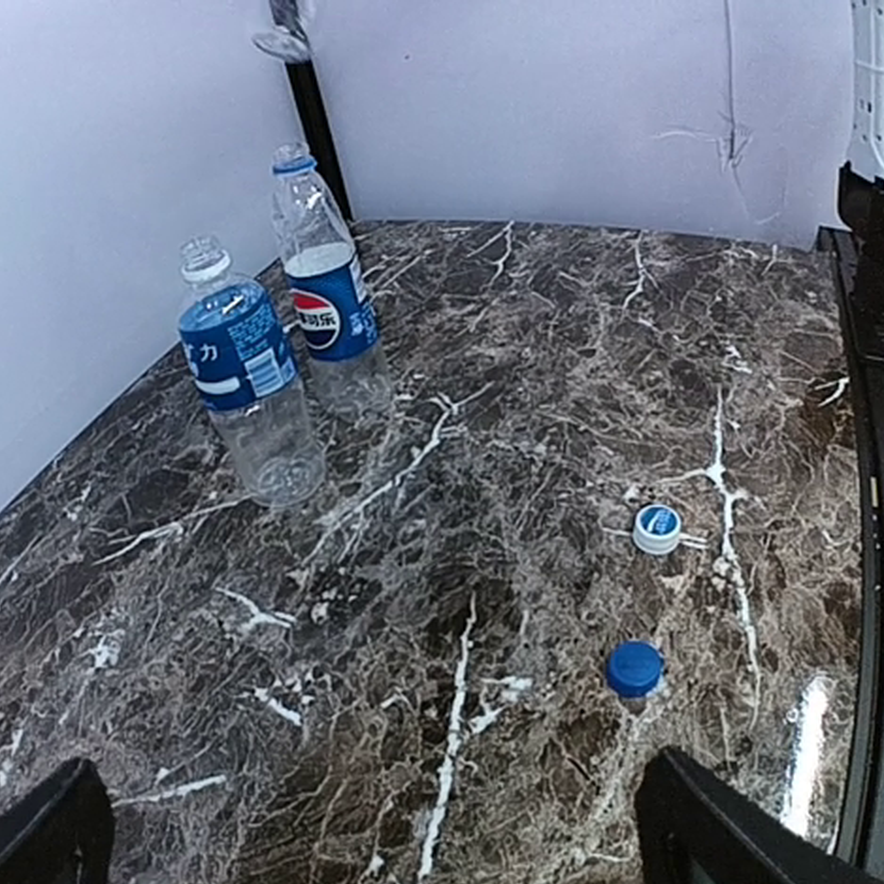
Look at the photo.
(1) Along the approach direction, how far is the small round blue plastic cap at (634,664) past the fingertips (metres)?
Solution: 0.182
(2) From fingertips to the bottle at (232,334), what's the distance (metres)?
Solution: 0.341
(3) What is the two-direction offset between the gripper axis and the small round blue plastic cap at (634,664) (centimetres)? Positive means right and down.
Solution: [+14.4, +14.6]
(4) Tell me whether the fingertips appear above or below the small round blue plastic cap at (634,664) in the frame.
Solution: below
